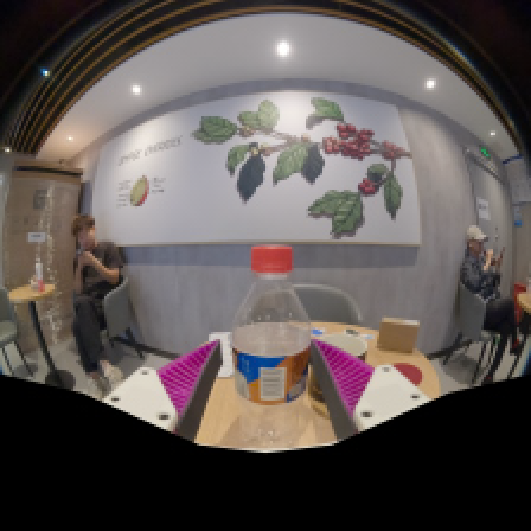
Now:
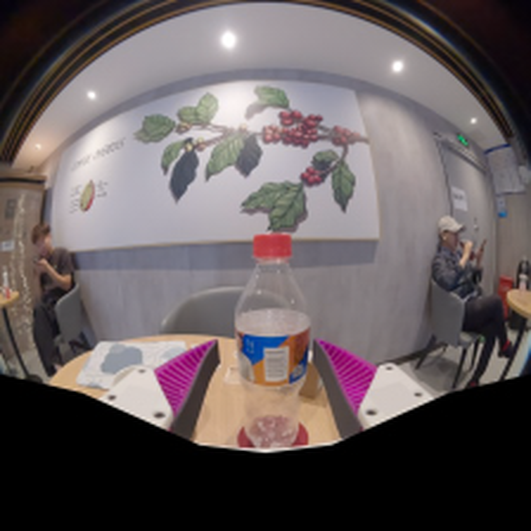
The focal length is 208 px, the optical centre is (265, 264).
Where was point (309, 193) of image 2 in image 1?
[365, 202]
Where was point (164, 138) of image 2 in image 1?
[227, 140]
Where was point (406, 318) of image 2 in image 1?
[438, 317]
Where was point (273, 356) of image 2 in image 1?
moved
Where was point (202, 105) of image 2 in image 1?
[263, 111]
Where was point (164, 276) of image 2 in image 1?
[228, 272]
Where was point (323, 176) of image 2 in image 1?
[376, 187]
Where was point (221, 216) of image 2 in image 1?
[289, 219]
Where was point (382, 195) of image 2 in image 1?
[423, 205]
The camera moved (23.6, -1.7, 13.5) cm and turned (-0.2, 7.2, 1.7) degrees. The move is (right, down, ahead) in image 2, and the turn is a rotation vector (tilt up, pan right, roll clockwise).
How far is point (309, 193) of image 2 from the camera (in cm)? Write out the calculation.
In image 1: (365, 202)
Lens distortion: too large to triangulate
Estimated depth: about 115.5 cm
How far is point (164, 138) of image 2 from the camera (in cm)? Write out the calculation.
In image 1: (227, 140)
Lens distortion: too large to triangulate
Estimated depth: about 111.3 cm
